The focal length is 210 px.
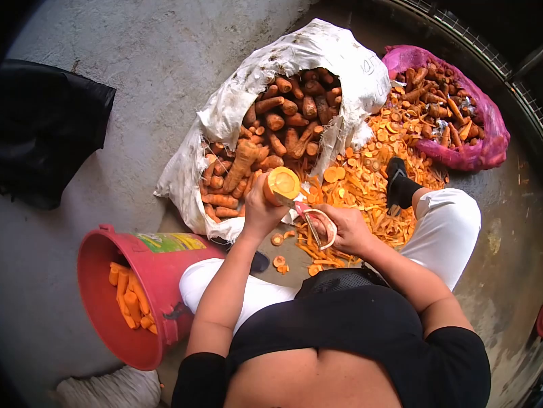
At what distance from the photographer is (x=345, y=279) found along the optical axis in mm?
361

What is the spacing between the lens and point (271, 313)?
286 mm

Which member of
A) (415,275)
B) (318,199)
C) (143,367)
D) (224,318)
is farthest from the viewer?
(318,199)

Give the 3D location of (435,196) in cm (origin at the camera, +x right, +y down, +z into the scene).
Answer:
(36.1, -2.2, 35.6)

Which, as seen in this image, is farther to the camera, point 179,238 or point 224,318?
point 179,238

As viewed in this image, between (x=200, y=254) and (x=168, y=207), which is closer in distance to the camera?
(x=200, y=254)

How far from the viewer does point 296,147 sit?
0.748m

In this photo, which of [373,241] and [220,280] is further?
[220,280]

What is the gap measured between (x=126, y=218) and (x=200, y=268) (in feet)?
1.846

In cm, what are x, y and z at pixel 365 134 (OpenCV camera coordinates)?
(34.0, -25.8, 67.8)

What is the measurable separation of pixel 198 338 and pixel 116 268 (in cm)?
54.6

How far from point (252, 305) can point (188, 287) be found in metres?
0.143

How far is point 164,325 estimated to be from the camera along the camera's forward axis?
1.214 ft

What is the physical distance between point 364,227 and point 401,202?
48.6cm

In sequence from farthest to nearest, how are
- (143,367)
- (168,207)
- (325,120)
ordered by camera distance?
(168,207) → (325,120) → (143,367)

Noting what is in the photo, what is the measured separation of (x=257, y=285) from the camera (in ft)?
1.546

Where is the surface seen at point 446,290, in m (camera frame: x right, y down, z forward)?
(0.325, 0.158, 0.257)

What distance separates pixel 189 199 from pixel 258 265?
0.392 m

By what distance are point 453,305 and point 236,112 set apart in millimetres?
808

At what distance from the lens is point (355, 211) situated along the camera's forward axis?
33.1cm

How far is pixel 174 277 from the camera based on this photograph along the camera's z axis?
0.503 metres

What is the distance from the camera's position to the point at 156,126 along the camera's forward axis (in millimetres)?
655

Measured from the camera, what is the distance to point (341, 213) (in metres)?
0.320
